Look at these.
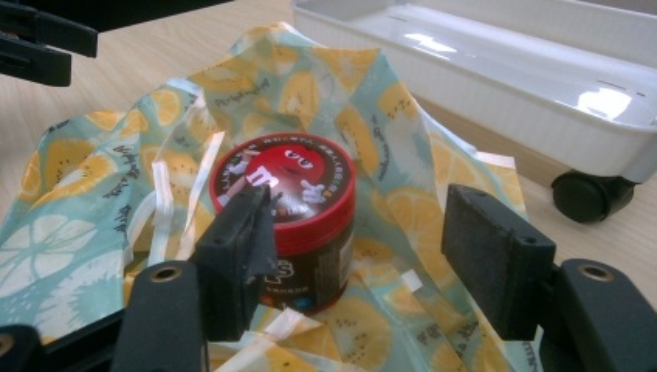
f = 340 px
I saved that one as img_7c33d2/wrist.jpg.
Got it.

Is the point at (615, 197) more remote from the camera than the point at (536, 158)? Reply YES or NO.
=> NO
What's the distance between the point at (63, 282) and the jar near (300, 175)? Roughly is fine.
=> 9cm
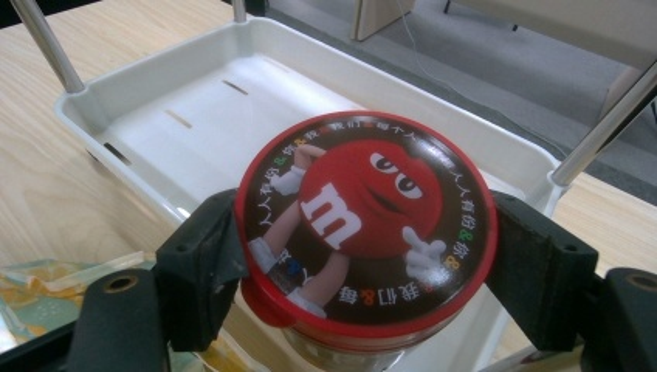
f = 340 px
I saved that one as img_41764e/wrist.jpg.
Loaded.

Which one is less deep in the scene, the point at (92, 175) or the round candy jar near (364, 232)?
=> the round candy jar near (364, 232)
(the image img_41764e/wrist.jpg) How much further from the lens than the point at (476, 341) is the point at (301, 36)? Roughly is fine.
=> 14cm
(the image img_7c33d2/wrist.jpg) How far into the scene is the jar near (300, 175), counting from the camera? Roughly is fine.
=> 15cm
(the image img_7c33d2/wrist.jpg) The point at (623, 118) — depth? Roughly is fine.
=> 25cm
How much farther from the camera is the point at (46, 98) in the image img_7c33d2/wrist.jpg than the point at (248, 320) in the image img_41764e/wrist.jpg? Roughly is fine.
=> 13cm
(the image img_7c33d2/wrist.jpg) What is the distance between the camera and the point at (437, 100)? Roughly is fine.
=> 25cm
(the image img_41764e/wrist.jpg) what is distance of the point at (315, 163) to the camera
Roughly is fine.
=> 9cm
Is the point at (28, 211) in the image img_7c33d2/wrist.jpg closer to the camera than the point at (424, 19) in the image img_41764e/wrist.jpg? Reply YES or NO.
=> YES
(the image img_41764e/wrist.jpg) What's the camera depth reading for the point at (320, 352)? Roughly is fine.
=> 8cm
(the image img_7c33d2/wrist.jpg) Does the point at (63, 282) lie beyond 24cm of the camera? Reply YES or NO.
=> NO
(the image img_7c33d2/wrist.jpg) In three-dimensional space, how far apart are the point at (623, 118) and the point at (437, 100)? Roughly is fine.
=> 14cm
